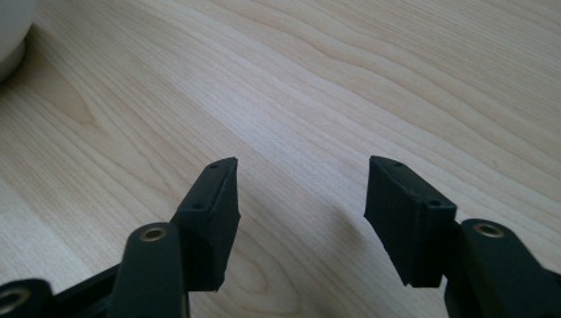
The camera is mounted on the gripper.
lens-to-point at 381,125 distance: 14.0 cm.
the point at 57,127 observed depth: 13.1 cm.
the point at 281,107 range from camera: 14.2 cm.
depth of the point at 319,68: 15.4 cm.
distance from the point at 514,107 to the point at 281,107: 12.2 cm.
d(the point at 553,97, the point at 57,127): 25.1 cm.
